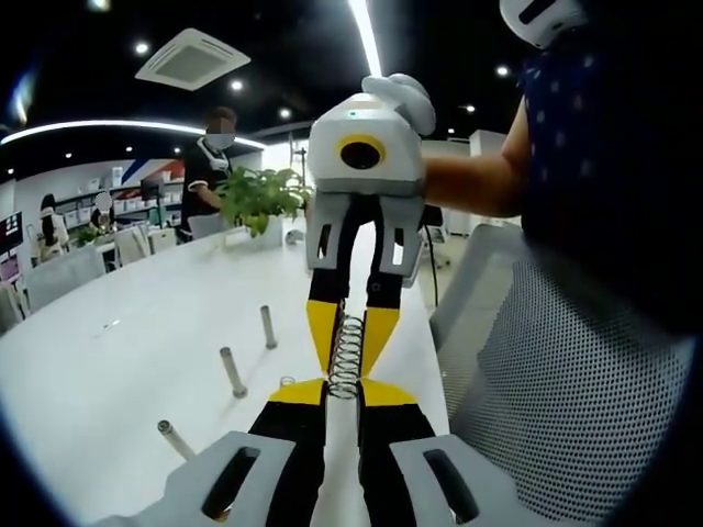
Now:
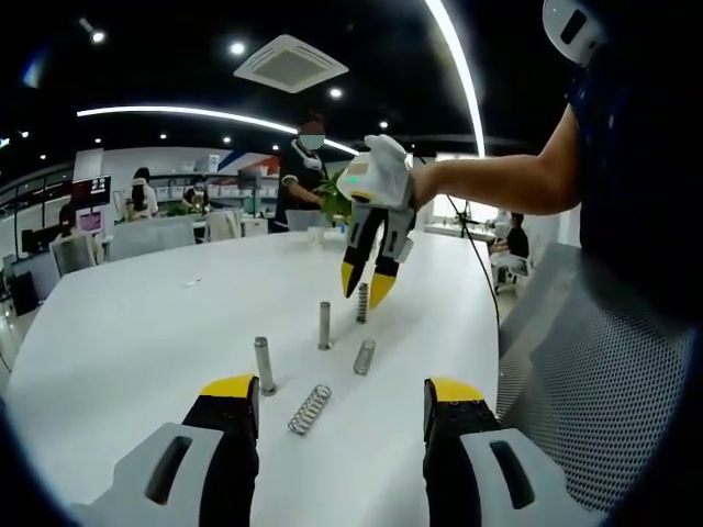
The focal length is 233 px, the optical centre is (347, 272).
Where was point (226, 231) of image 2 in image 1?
[135, 249]
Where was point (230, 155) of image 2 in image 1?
[132, 165]
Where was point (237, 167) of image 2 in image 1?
[141, 177]
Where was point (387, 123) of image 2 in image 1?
[288, 111]
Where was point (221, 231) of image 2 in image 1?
[130, 250]
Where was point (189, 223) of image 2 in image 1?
[97, 250]
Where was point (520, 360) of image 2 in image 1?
[462, 356]
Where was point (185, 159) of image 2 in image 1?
[89, 177]
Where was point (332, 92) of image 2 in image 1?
[233, 85]
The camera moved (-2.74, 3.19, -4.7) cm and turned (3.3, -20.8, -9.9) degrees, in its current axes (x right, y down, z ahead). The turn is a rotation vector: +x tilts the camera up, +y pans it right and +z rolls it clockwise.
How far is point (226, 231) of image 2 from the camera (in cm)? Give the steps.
Same point in image 1: (135, 249)
Lens distortion: too large to triangulate
Depth ≈ 265.6 cm
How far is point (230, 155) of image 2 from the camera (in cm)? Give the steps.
Same point in image 1: (132, 165)
Lens distortion: too large to triangulate
Depth ≈ 391.2 cm
